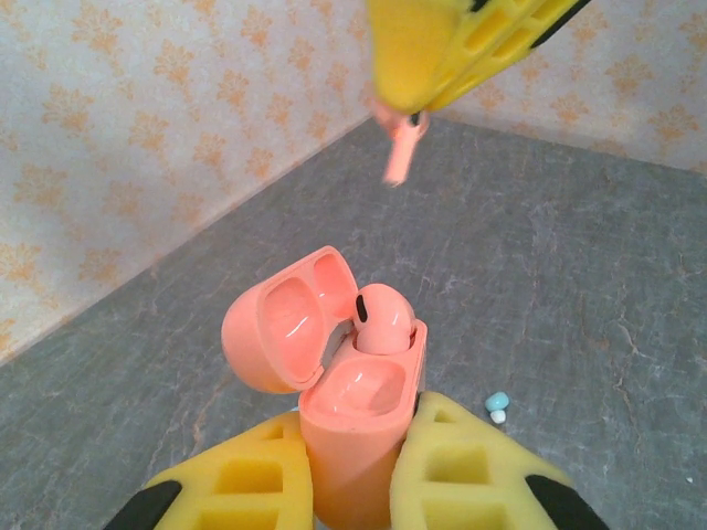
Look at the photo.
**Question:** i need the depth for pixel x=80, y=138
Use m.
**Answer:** 0.512 m

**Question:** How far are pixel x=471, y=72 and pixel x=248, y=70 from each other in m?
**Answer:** 0.607 m

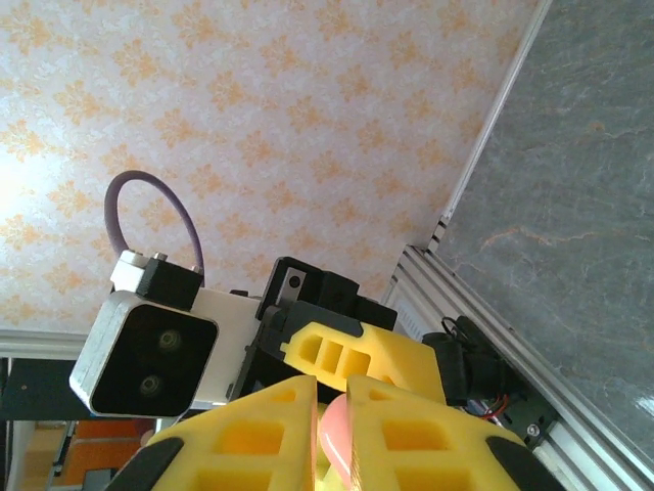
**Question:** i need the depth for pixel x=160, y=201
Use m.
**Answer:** 0.632 m

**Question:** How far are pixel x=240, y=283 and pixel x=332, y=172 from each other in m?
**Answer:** 0.266 m

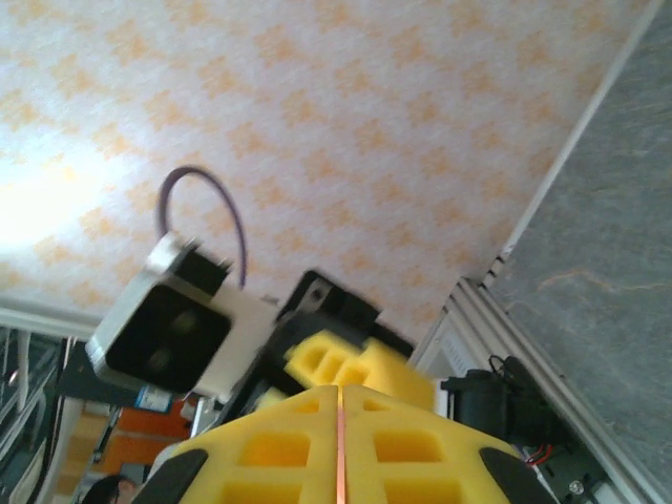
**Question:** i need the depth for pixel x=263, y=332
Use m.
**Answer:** 0.202 m

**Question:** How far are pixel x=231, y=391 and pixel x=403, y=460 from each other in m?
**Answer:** 0.140 m

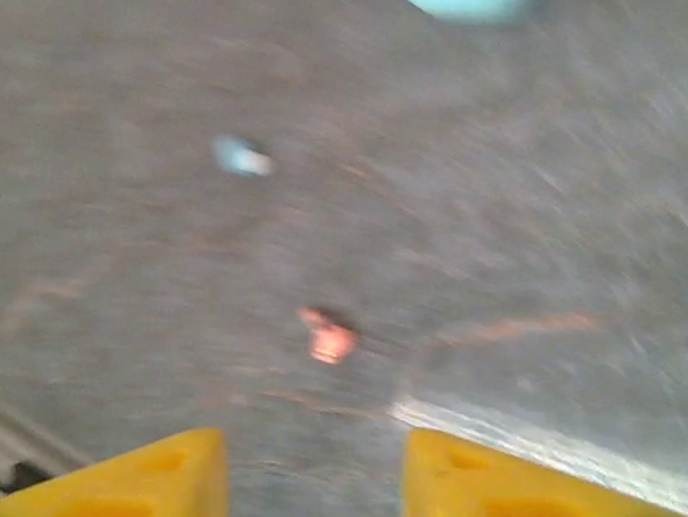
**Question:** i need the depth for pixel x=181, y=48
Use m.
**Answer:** 0.383 m

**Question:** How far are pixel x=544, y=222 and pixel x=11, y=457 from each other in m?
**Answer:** 0.512 m

